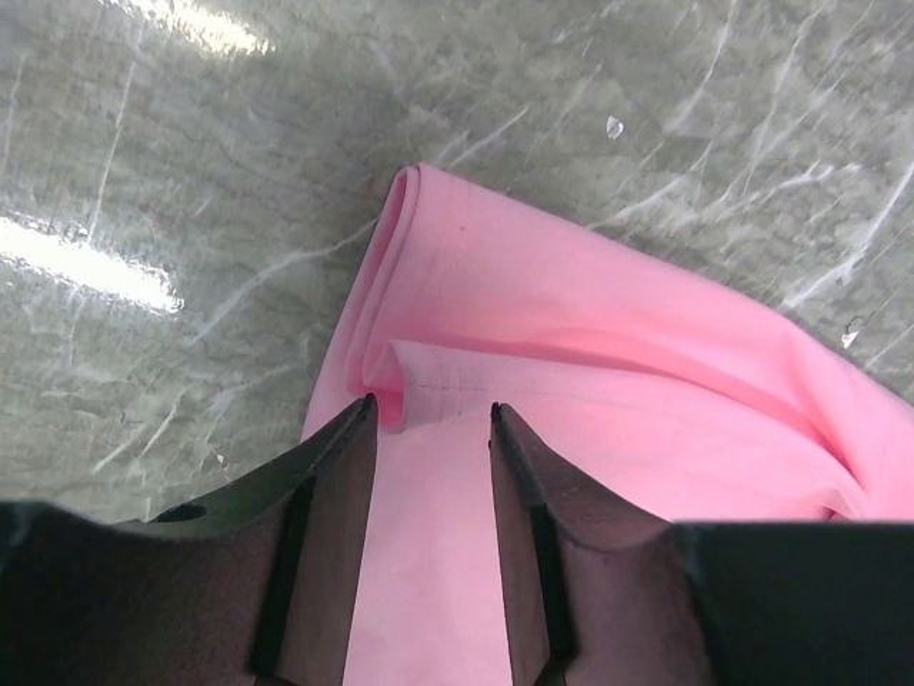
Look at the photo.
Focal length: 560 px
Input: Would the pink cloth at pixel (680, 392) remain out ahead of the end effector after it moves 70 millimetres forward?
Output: No.
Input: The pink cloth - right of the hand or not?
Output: Yes.
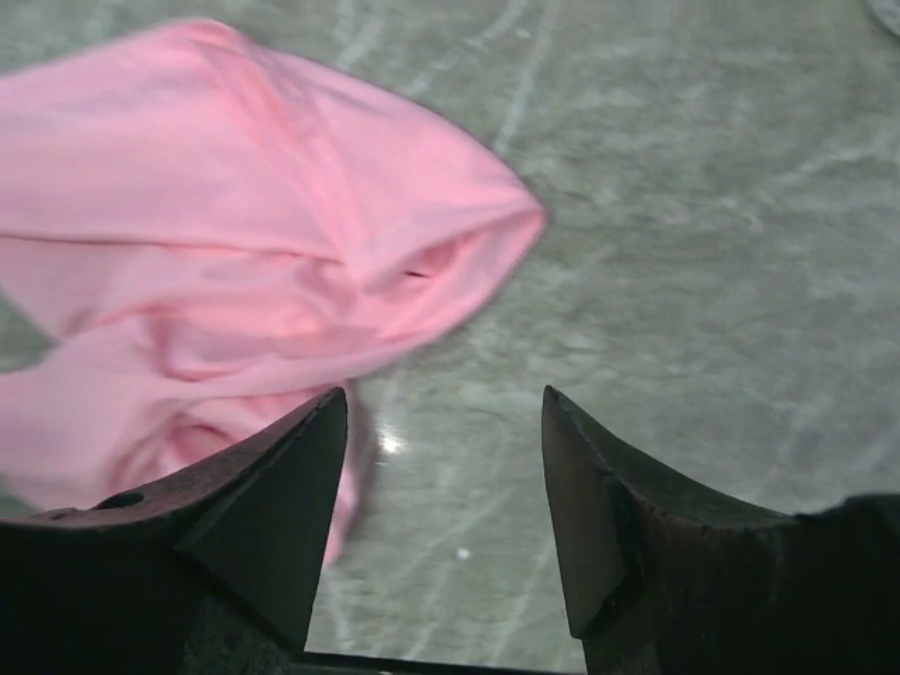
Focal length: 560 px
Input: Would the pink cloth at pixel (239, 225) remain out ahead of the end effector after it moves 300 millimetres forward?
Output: No.
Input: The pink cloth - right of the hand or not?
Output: No.
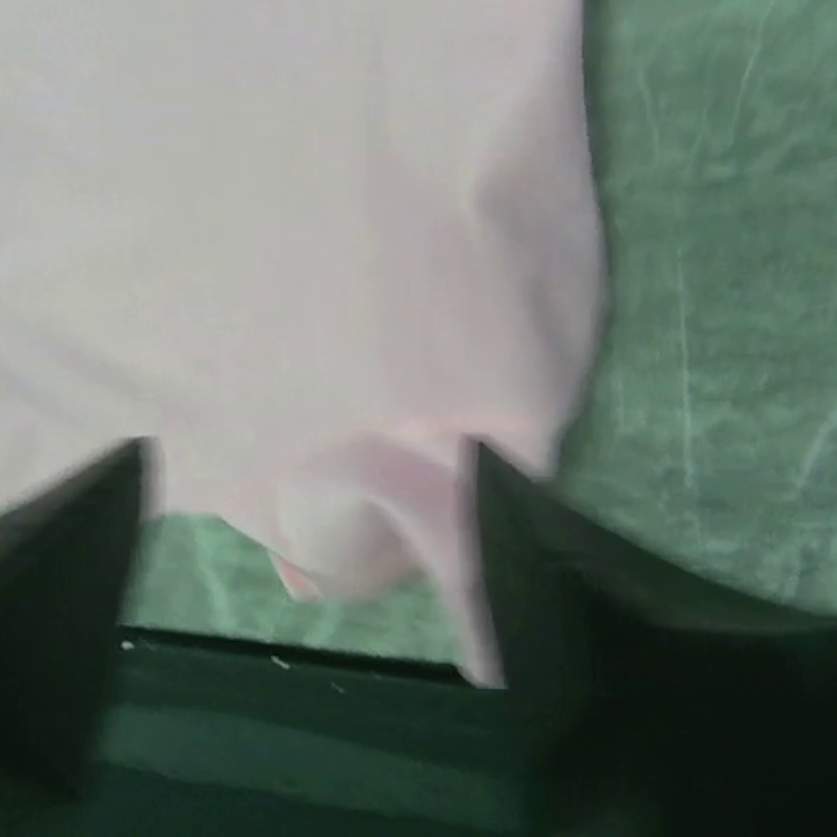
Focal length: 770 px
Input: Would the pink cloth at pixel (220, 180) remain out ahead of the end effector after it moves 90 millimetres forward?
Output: Yes.
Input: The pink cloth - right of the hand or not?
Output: No.
